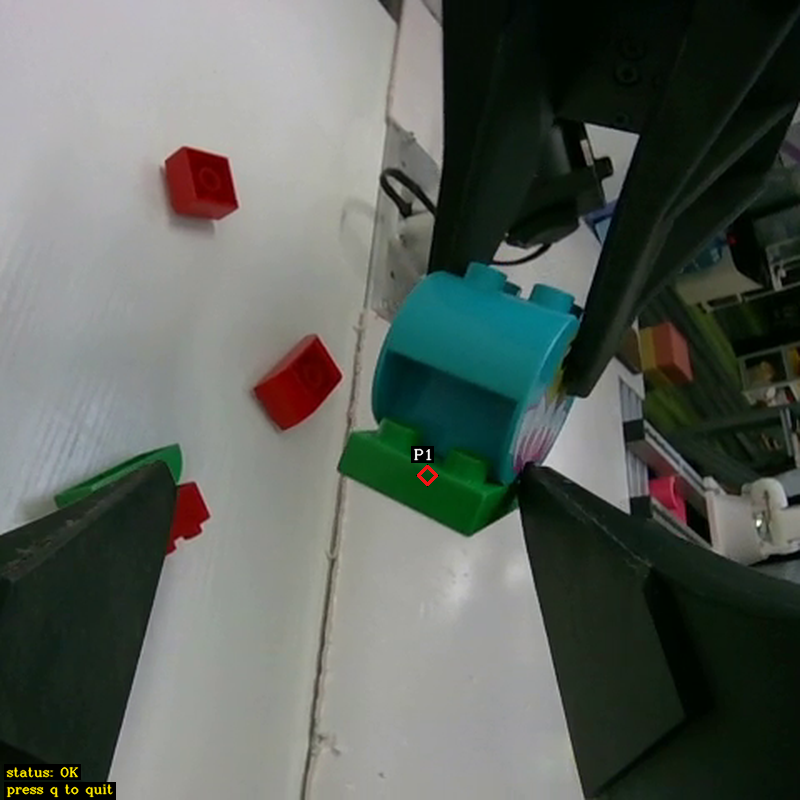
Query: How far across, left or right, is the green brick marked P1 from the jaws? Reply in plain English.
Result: Approximately 1.7 cm right.
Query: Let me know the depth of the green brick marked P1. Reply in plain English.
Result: Approximately 12.9 cm.
